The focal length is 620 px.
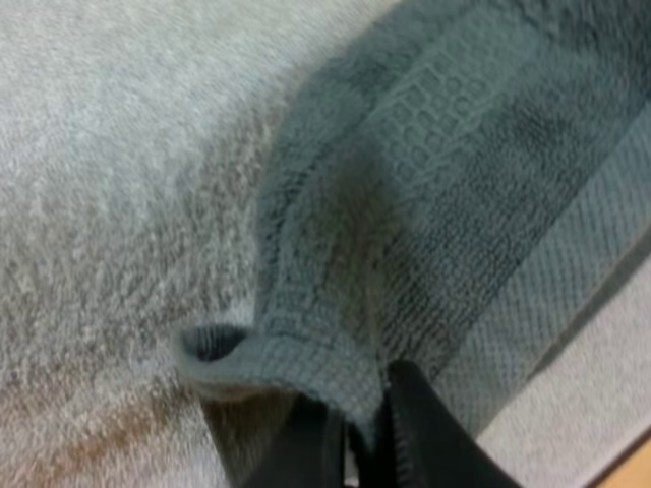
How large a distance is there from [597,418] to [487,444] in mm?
59

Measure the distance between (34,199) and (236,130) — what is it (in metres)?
0.087

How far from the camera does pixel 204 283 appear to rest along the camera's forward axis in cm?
26.3

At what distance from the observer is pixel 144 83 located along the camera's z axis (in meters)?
0.266

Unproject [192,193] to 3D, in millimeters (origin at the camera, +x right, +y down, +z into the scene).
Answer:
(-63, -26, 266)

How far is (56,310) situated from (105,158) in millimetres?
65

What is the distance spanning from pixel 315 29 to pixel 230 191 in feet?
0.282

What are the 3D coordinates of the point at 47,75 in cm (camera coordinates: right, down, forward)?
(-12.0, -7.4, 25.7)

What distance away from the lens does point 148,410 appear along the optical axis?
9.91 inches

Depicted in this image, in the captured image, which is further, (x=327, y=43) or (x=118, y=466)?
(x=327, y=43)

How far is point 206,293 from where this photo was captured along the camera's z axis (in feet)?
0.861

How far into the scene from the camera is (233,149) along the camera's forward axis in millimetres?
272

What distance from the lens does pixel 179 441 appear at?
0.253m

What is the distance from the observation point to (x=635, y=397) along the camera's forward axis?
309 mm

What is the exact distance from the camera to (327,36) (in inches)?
11.30

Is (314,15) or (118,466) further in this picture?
(314,15)

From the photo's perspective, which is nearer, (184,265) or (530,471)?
(184,265)

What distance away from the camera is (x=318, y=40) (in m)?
0.286

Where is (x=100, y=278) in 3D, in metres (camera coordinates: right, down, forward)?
(-0.097, 0.009, 0.253)

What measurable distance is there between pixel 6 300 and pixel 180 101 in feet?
0.351

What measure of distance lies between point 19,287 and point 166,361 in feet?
0.209
